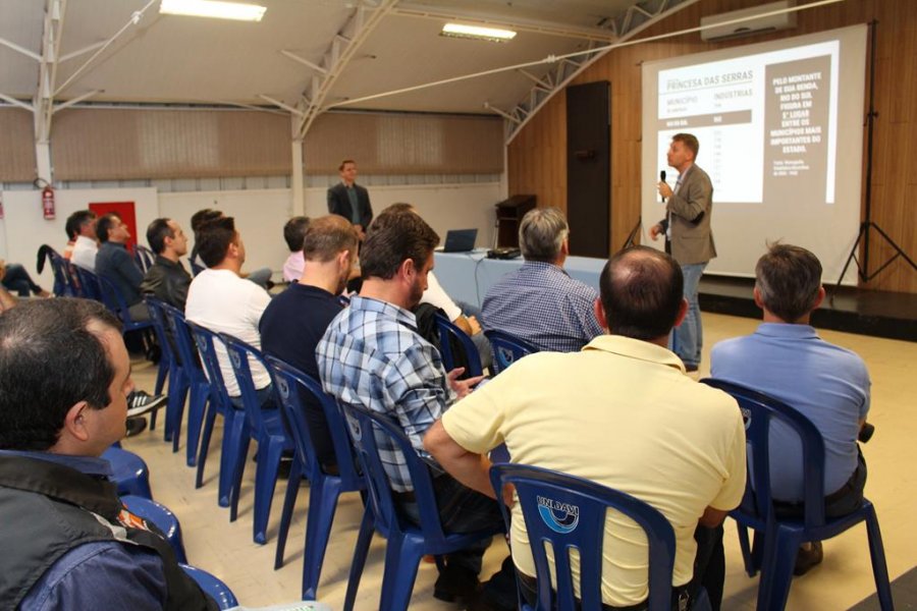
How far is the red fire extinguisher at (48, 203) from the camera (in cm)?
823.4
